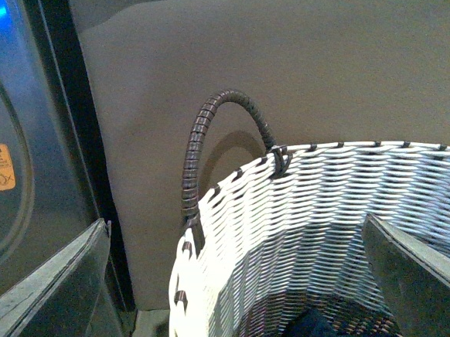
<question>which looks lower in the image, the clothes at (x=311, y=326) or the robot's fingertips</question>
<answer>the clothes at (x=311, y=326)</answer>
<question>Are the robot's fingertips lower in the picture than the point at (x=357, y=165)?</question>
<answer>yes</answer>
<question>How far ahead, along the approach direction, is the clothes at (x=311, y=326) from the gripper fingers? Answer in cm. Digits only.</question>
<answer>18.2</answer>
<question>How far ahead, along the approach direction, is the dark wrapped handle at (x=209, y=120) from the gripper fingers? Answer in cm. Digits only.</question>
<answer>14.6</answer>
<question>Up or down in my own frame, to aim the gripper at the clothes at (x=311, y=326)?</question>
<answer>down</answer>
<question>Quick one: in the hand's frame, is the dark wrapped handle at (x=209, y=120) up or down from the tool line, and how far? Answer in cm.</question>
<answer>2.7 down</answer>
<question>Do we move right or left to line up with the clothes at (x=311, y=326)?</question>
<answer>right</answer>
